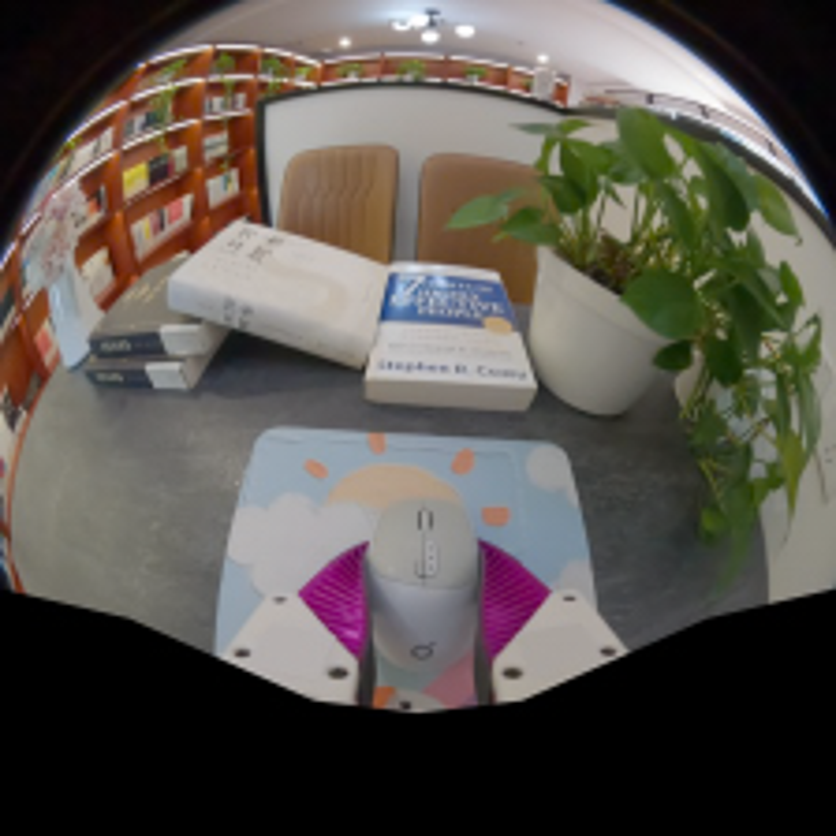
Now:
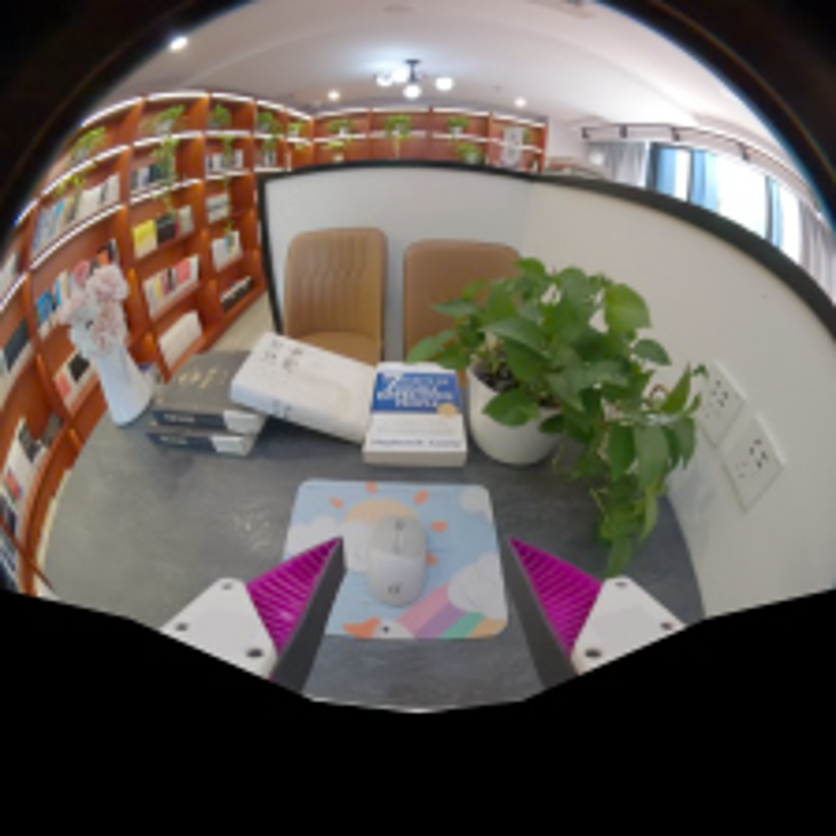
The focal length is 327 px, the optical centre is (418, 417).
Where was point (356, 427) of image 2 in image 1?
[355, 341]
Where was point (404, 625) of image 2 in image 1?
[439, 696]
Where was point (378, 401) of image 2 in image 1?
[391, 308]
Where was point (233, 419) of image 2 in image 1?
[171, 336]
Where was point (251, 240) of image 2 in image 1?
[251, 178]
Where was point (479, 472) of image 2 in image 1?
[549, 422]
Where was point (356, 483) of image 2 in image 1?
[351, 434]
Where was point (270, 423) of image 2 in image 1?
[228, 342]
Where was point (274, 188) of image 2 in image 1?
[274, 111]
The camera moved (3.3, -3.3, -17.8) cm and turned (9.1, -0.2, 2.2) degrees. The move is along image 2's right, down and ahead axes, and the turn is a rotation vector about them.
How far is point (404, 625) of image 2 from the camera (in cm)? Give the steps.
Same point in image 1: (439, 696)
Lens distortion: too large to triangulate
Depth by eye ≈ 28.9 cm
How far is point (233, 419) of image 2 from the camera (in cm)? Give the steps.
Same point in image 1: (171, 336)
Lens distortion: too large to triangulate
Depth by eye ≈ 42.9 cm
